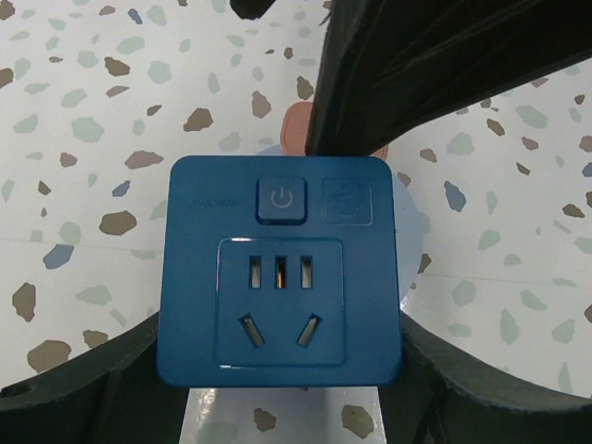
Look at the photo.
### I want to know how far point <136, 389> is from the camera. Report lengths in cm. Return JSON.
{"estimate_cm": 9.1}

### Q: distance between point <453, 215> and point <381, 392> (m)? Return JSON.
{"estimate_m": 0.134}

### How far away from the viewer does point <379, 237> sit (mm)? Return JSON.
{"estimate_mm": 104}

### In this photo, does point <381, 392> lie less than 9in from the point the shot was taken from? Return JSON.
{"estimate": true}

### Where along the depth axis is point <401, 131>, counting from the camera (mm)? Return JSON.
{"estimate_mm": 114}

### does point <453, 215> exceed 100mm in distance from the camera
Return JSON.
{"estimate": true}

